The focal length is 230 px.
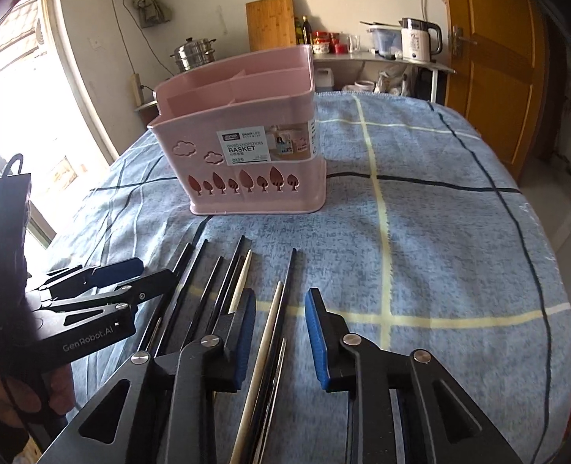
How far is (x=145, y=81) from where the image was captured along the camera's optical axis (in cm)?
113.7

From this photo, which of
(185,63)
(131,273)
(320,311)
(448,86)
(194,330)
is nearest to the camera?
(320,311)

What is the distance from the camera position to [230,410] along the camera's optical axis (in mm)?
112

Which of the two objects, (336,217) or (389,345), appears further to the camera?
(336,217)

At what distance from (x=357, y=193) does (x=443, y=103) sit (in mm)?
1289

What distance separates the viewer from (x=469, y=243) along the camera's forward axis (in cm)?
15.7

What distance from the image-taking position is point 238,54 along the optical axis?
1.228 metres

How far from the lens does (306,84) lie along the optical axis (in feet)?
0.544

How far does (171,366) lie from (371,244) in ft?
0.524

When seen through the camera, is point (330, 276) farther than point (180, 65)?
No

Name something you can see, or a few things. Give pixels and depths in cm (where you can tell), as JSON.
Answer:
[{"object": "rectangular divided utensil basket", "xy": [250, 153], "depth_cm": 18.1}, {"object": "wooden cutting board", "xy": [270, 21]}, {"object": "nubby blue-grey checked tablecloth", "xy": [432, 229], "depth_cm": 17.4}]

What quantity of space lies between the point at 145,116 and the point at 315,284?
1658mm

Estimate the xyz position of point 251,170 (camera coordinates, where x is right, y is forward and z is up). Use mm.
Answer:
(-29, 195, 53)

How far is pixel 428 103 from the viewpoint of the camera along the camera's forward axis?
0.365 meters

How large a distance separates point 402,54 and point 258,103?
1.178 m

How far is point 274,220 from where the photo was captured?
21.2 cm

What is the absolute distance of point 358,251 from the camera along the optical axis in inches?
6.89

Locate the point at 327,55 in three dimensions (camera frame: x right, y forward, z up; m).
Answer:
(0.229, 0.971, 0.940)
